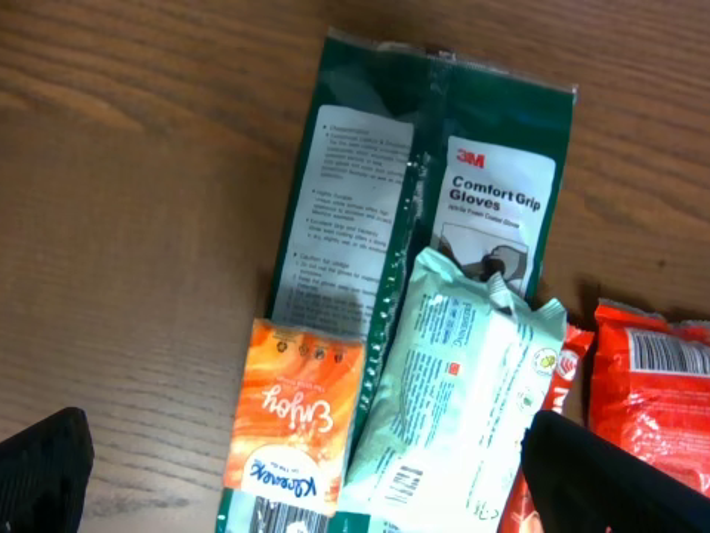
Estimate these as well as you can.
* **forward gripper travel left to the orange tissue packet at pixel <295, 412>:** 8.3 cm
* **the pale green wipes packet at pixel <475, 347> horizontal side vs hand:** Right
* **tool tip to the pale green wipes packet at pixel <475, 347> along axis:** 10.3 cm
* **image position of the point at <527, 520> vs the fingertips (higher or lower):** Lower
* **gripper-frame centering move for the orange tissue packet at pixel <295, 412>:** 0.3 cm left, then 7.1 cm down
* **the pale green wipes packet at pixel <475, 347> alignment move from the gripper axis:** 7.6 cm right, then 5.2 cm down
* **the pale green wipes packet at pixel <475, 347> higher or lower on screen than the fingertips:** Higher
